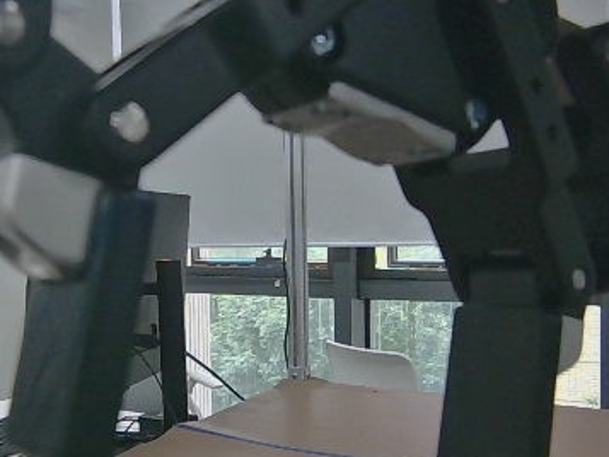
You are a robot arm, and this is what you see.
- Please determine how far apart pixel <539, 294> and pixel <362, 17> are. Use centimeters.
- roughly 7cm
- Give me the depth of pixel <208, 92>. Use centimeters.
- roughly 12cm
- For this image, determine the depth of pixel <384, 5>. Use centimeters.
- roughly 13cm
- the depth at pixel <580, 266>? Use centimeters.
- roughly 16cm
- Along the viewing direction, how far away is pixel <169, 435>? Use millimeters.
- roughly 1050mm
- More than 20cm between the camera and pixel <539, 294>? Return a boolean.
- false
